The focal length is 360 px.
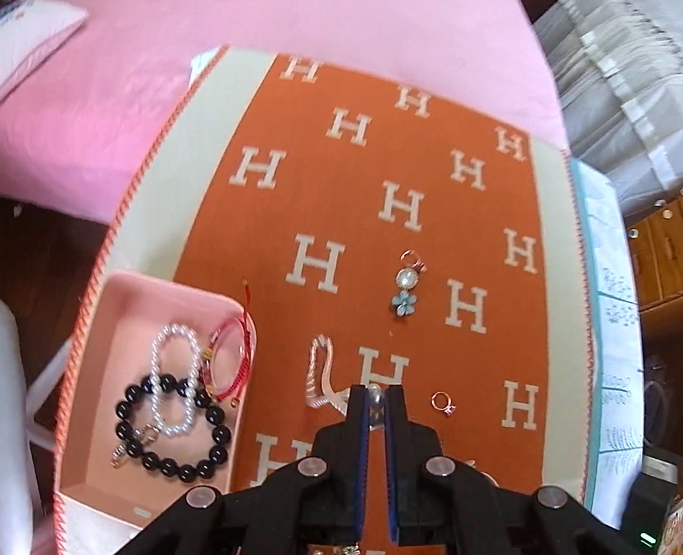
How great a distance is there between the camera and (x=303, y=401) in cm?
28.2

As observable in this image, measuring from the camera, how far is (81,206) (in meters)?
0.637

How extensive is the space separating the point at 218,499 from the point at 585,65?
1927 mm

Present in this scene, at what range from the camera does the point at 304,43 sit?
2.088 ft

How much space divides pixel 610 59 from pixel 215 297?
1.754m

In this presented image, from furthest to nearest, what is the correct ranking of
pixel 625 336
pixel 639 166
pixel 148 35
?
pixel 639 166 > pixel 148 35 > pixel 625 336

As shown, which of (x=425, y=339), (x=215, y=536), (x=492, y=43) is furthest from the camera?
(x=492, y=43)

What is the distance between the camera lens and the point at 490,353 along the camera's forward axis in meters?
0.332

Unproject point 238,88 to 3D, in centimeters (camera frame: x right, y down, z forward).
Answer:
(-12.8, -22.8, 38.6)

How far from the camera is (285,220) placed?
0.336 meters

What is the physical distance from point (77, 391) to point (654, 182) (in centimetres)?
158.3

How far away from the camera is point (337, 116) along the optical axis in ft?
1.308

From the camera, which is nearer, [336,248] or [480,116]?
[336,248]

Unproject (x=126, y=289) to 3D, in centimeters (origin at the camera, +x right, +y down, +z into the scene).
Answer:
(-17.1, 0.7, 25.1)

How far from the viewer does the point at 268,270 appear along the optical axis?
0.315 metres

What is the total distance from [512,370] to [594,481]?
19.3 cm

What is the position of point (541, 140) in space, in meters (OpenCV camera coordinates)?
(0.308, -0.222, 0.481)

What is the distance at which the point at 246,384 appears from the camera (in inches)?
9.09

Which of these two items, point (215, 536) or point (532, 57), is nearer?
point (215, 536)

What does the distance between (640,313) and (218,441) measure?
1.328 m

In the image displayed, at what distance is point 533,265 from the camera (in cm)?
38.4

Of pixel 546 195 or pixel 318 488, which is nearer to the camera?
pixel 318 488

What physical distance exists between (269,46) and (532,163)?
0.541 metres
